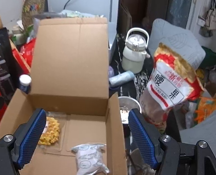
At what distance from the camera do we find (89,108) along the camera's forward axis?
407 mm

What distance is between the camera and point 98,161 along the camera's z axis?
285mm

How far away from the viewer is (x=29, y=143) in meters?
0.077

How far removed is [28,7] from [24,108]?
440mm

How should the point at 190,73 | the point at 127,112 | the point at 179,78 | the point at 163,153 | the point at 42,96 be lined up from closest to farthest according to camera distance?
the point at 163,153
the point at 190,73
the point at 179,78
the point at 42,96
the point at 127,112

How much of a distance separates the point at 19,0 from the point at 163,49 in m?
0.796

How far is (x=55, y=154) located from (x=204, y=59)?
2199mm

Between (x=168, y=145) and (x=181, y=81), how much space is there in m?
0.270

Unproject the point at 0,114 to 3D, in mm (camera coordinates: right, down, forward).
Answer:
(-279, 82, 283)

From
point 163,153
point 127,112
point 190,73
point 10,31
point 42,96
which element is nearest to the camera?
point 163,153

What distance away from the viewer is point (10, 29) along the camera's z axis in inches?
21.01

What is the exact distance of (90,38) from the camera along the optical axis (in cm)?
39.2

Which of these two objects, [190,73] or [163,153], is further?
[190,73]

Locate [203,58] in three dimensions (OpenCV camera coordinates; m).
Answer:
(0.387, -0.101, 0.453)

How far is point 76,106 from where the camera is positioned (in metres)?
0.399

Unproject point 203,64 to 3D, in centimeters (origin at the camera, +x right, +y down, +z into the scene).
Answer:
(148.8, -29.2, 174.2)

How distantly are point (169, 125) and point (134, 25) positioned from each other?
11.576 feet

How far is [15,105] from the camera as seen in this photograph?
29.9 centimetres

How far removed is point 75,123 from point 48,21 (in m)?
0.341

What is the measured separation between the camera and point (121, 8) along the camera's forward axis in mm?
1093

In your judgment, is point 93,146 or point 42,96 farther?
point 42,96

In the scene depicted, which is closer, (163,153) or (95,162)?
(163,153)

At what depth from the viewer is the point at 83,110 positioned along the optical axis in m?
0.413
